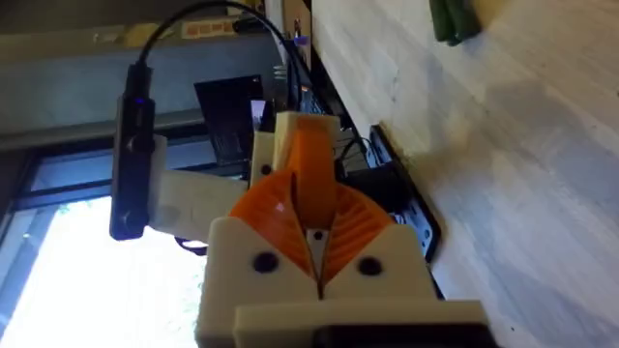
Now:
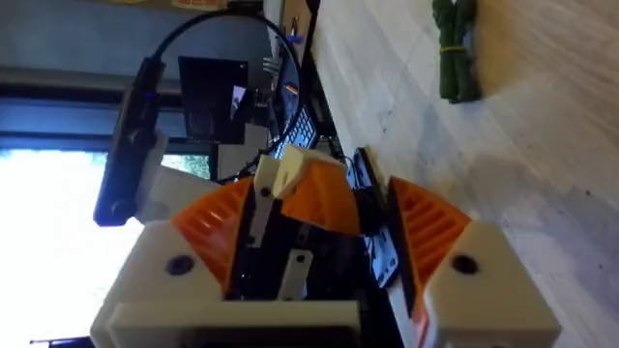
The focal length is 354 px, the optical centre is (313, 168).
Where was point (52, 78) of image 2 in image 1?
[88, 130]
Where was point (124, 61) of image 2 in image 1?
hidden
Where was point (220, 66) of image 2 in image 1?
[234, 84]
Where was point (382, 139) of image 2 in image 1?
[393, 110]
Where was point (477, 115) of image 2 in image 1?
[480, 49]
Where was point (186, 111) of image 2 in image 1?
[211, 135]
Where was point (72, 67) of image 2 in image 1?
[103, 116]
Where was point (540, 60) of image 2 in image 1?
out of view
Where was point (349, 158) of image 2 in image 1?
[366, 138]
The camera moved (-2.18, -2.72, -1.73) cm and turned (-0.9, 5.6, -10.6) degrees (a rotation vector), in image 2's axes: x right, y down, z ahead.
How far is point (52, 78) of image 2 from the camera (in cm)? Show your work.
In image 1: (88, 130)
Lens distortion: small
Without the rotation = (88, 130) rotated by (0.9, -5.6, 10.6) degrees = (48, 74)
Shift in x = 48 - 52 = -4 px, too small to triangulate
Depth by eye ≈ 311.8 cm
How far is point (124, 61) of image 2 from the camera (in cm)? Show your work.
In image 1: hidden, so can't triangulate
Depth by eye ≈ 314.8 cm
